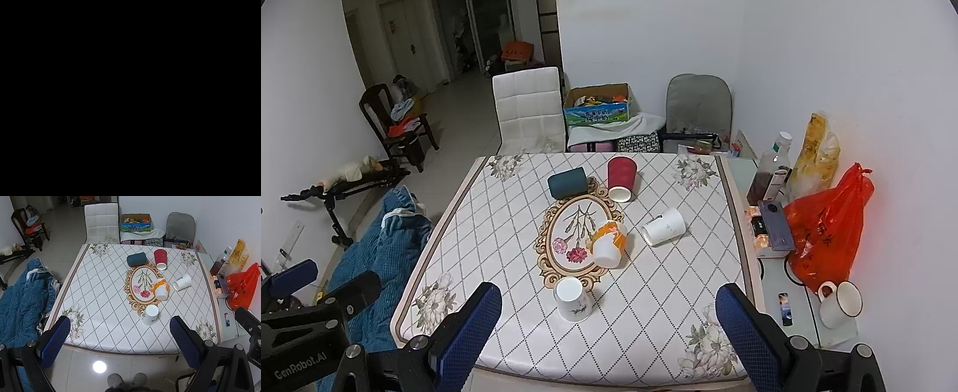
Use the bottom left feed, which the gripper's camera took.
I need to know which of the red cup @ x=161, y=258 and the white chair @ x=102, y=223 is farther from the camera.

the white chair

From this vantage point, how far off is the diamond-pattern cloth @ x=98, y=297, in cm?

~61.5 centimetres

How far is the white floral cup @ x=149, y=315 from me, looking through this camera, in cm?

~45.8 centimetres

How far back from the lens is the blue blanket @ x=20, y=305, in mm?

~832 millimetres

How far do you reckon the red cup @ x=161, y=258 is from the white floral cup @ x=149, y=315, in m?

~0.367 metres

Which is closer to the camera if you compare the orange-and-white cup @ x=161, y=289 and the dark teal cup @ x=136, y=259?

the orange-and-white cup

